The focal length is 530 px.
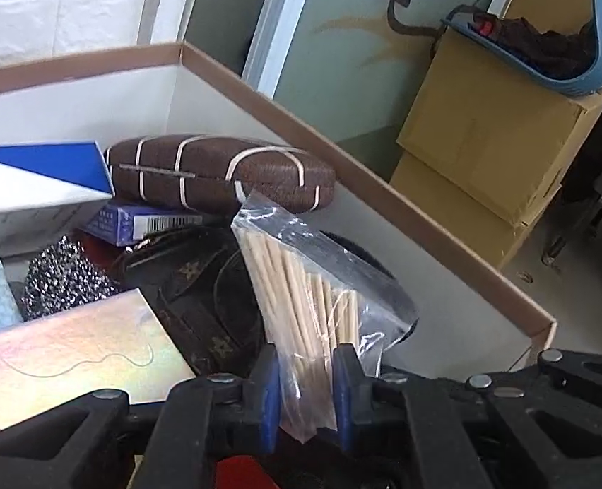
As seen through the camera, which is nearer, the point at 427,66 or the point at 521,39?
the point at 521,39

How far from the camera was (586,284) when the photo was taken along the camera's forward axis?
1.482 metres

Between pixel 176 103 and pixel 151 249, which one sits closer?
pixel 151 249

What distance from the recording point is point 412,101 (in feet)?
3.640

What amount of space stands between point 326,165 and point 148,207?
0.093 metres

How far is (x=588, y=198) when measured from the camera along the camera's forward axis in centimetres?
145.5

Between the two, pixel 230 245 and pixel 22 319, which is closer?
pixel 22 319

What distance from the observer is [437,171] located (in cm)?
104.7

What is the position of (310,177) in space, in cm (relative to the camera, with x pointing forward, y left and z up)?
(22.0, -0.4, 2.8)

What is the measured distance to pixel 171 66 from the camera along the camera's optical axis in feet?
1.000

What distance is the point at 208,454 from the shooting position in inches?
2.95

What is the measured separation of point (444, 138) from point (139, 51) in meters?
0.825

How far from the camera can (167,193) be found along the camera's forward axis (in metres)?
0.245

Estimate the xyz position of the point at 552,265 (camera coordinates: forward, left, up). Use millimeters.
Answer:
(1474, -764, -67)

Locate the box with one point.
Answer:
[411,202]

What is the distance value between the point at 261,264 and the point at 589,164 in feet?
5.141

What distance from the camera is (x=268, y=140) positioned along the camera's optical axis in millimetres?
278

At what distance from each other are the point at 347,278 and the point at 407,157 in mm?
957
